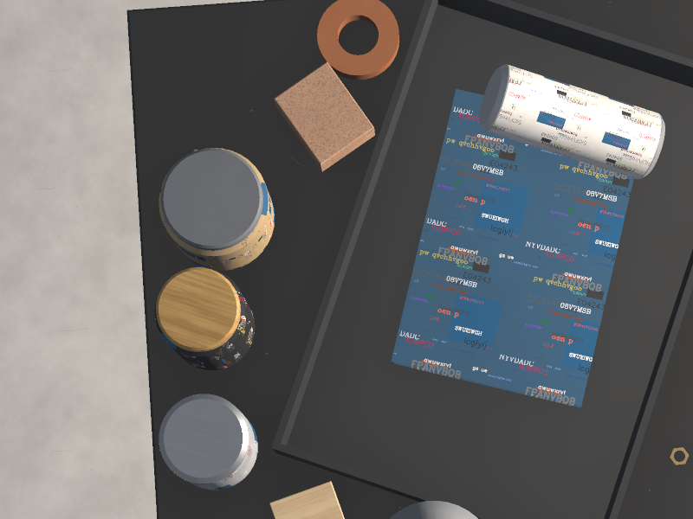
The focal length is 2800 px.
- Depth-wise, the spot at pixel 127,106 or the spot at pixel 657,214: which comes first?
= spot at pixel 657,214
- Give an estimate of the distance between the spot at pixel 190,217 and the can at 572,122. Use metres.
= 0.30
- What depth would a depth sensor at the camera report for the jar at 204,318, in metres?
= 2.03
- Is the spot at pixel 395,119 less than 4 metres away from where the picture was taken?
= Yes
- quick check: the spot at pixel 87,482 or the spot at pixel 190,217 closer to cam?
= spot at pixel 190,217
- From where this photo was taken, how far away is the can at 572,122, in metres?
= 2.11
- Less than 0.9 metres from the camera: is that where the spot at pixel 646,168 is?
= No
